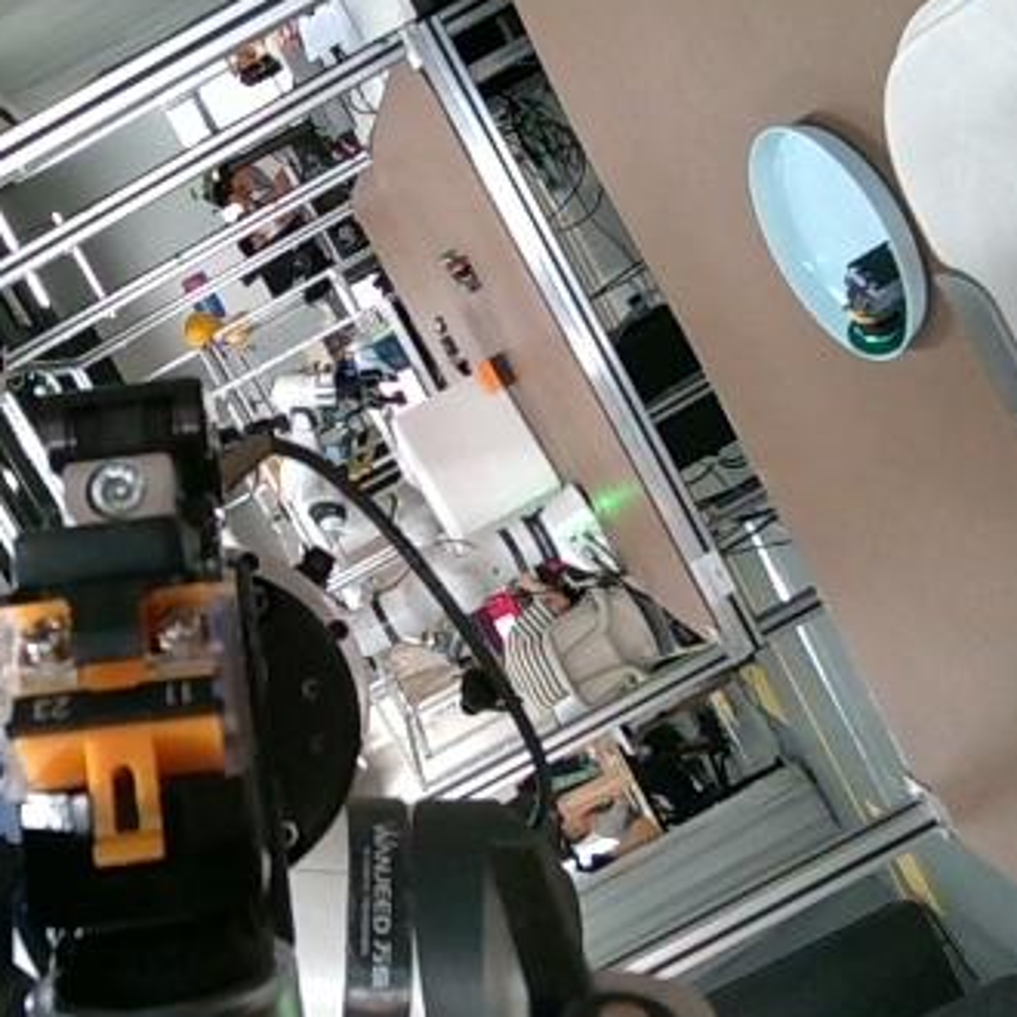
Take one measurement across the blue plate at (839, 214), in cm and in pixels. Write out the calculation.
True span ≈ 17.1 cm
Edges: (787, 129), (898, 352)
Span in pixels = sqrt((898 - 787)^2 + (352 - 129)^2) = 249 px
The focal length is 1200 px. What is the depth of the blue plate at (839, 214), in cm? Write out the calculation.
Depth = focal length * true span / span in pixels = 1200 * 17.1 / 249 = 82.4 cm
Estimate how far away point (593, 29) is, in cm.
110.7
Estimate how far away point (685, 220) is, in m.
1.138
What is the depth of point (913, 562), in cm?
104.3
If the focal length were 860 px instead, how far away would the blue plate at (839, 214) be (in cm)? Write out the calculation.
Depth = focal length * true span / span in pixels = 860 * 17.1 / 249 = 59.1 cm
